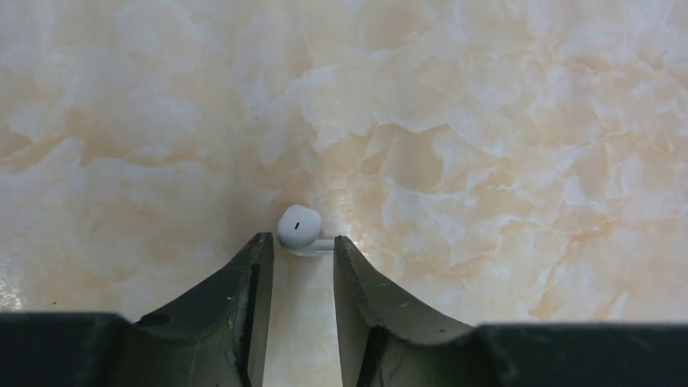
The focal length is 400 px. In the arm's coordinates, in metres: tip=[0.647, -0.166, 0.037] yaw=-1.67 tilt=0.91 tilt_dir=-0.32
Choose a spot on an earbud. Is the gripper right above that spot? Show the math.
Earbud: pixel (297, 228)
Spot straight below the gripper: (296, 244)
Error right in the picture ~ 0.000 m
Error up in the picture ~ 0.006 m
Picture right, in the arm's axes = (cos(yaw), sin(yaw)) = (cos(-1.67), sin(-1.67)) = (-0.099, -0.995)
Picture up, in the arm's axes = (-sin(yaw), cos(yaw)) = (0.995, -0.099)
Move = error right * picture right + error up * picture up = 0.000 * (-0.099, -0.995) + 0.006 * (0.995, -0.099) = (0.006, -0.001) m
New position = tip + move = (0.647, -0.166) + (0.006, -0.001) = (0.653, -0.167) m
Length of the move = sqrt(0.006**2 + (-0.001)**2) = 0.006 m
Lined up (within 0.02 m)? 0.006 < 0.02, so yes
